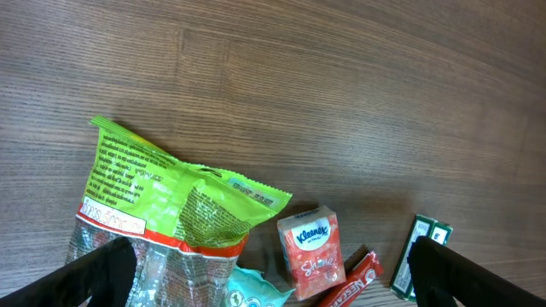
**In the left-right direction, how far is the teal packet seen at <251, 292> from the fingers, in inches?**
0.7 inches left.

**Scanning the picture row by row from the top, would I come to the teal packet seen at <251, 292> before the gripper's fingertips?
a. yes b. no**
b

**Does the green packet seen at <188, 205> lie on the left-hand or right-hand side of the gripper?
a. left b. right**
a

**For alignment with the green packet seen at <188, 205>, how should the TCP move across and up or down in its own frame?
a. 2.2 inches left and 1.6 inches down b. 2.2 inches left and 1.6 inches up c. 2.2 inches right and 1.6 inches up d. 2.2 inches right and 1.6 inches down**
a

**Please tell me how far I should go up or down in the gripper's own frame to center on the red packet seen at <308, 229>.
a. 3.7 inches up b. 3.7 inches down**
b

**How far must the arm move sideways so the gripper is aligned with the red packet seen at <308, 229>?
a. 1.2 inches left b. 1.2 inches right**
b

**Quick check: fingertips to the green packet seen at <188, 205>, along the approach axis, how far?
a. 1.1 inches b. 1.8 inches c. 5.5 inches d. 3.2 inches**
d

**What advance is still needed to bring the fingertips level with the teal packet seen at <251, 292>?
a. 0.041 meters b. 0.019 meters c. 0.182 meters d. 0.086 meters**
d

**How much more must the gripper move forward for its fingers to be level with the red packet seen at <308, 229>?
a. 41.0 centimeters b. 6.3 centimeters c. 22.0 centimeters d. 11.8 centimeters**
d

